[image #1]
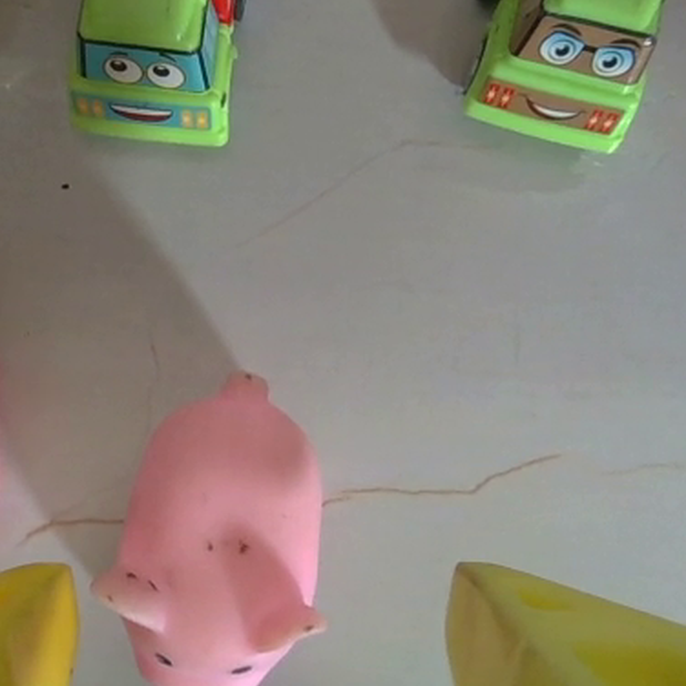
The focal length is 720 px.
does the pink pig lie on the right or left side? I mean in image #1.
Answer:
left
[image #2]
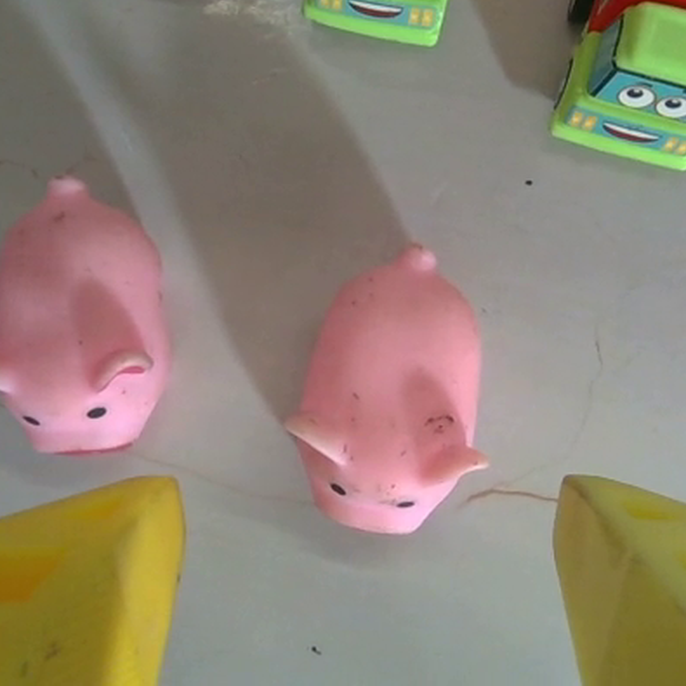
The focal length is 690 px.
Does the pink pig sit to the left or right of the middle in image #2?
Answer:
left
